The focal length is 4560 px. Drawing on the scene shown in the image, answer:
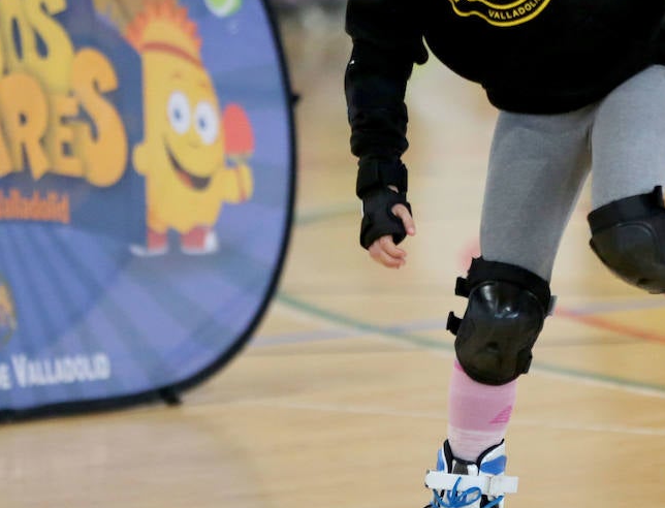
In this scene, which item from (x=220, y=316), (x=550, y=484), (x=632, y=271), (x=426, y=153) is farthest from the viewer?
(x=426, y=153)

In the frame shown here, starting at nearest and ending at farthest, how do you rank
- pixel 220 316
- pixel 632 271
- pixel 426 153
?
pixel 632 271 → pixel 220 316 → pixel 426 153

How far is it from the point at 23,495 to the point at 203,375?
1.63 metres

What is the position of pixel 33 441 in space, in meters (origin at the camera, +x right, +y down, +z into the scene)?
(-0.58, 0.36, 8.84)

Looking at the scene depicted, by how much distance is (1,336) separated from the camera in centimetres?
918

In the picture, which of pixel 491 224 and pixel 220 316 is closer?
pixel 491 224

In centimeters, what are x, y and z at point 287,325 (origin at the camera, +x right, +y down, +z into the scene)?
(-11, 17, 1089)

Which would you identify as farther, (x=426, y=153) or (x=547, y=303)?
(x=426, y=153)

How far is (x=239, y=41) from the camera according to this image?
32.4 ft

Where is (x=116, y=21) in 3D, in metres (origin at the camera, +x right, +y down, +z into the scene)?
(-0.45, -0.49, 9.56)

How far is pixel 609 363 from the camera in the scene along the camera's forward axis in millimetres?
10007

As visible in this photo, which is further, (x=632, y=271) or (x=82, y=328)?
(x=82, y=328)

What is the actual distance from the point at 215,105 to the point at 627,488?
2.14 metres

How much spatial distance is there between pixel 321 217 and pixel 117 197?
3.98 meters

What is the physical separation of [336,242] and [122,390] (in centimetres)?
349

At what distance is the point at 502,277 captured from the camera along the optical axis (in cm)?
651

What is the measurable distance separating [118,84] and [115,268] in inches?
15.3

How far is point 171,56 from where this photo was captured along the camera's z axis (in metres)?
9.69

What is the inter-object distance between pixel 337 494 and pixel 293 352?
242 cm

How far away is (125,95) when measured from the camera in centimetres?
957

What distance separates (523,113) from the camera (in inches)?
265

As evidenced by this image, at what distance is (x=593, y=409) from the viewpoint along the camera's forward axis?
9.17 m

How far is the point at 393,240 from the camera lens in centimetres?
641
